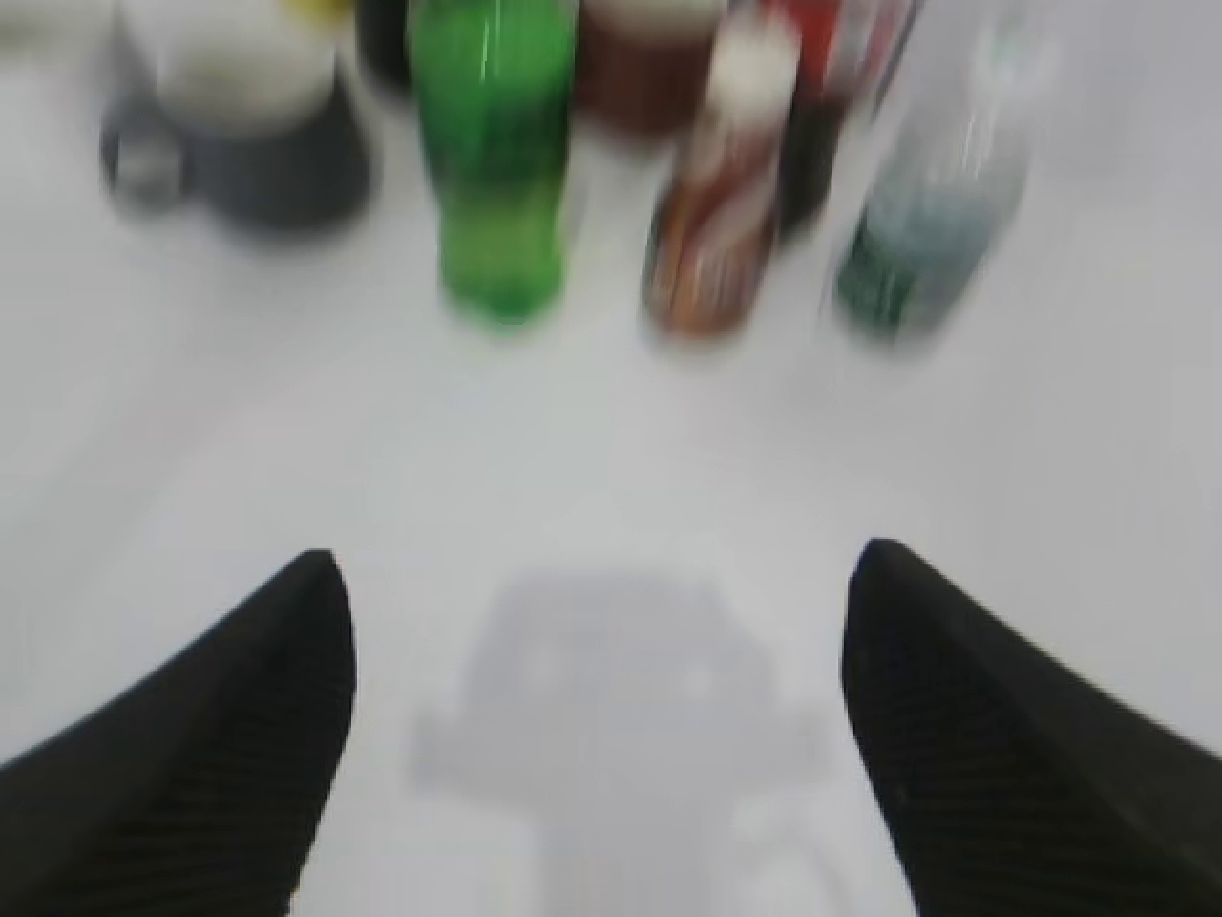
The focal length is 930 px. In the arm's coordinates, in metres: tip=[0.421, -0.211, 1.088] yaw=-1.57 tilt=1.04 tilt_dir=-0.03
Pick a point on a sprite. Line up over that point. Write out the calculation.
Sprite: pixel (493, 144)
Spot straight below the gripper: (567, 913)
Gap right in the picture: about -0.032 m
Gap up in the picture: about 0.242 m
Picture right, in the arm's axes = (cos(yaw), sin(yaw)) = (cos(-1.57), sin(-1.57)) = (0.001, -1.000)
Picture up, in the arm's axes = (-sin(yaw), cos(yaw)) = (1.000, 0.001)
Move = gap right * picture right + gap up * picture up = -0.032 * (0.001, -1.000) + 0.242 * (1.000, 0.001) = (0.242, 0.032) m
Goal = tip + move = (0.421, -0.211) + (0.242, 0.032) = (0.663, -0.179) m
Length of the move = sqrt(0.242^2 + 0.032^2) = 0.244 m
Lined up before moving (within 0.02 m)? 0.244 >= 0.02, so no
